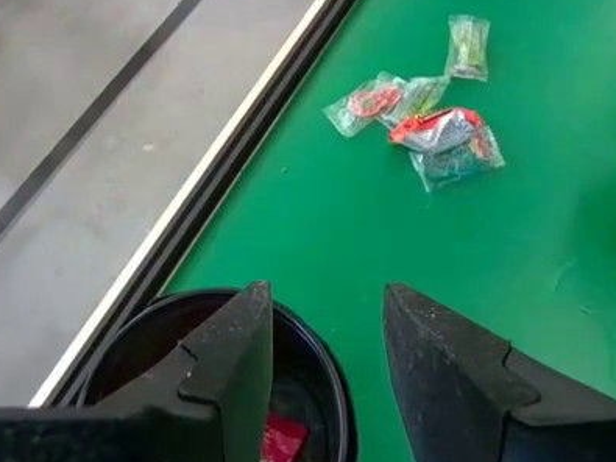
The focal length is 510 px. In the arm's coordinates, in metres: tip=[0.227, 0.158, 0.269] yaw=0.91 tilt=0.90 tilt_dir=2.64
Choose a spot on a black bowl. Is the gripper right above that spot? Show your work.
Black bowl: at (166, 314)
Where the gripper would land: (383, 446)
Error right in the image ≈ -0.116 m
Error up in the image ≈ 0.063 m
Image right, in the arm's axes = (cos(yaw), sin(yaw)) = (cos(0.91), sin(0.91)) = (0.614, 0.790)
Image up, in the arm's axes = (-sin(yaw), cos(yaw)) = (-0.790, 0.614)
Move = error right · image right + error up · image up = -0.116 · (0.614, 0.790) + 0.063 · (-0.790, 0.614) = (-0.121, -0.053) m
New position = tip + move = (0.227, 0.158) + (-0.121, -0.053) = (0.106, 0.105) m
Distance to move = √((-0.121)² + (-0.053)²) = 0.132 m
Lined up (within 0.02 m)? 0.132 ≥ 0.02, so no
